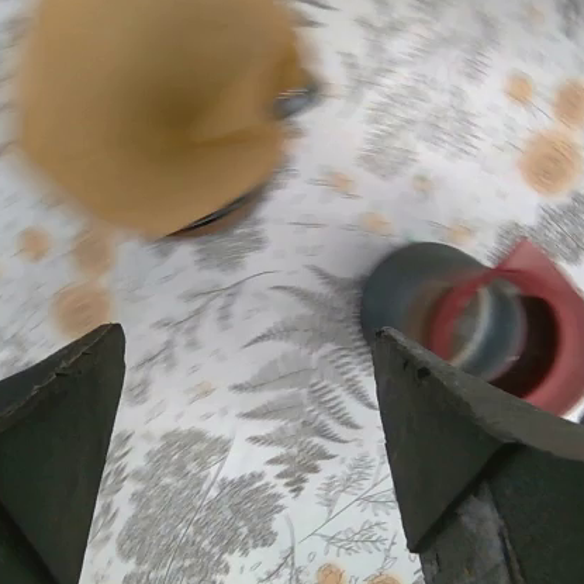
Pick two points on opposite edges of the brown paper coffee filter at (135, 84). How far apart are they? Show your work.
Physical size ≈ 9.8 cm
Opposite edges: (17, 86), (304, 82)
Apparent size = √((304 − 17)² + (86 − 82)²) = 287 px
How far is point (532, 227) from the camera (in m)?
0.368
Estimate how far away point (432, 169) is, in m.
0.363
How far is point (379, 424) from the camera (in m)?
0.373
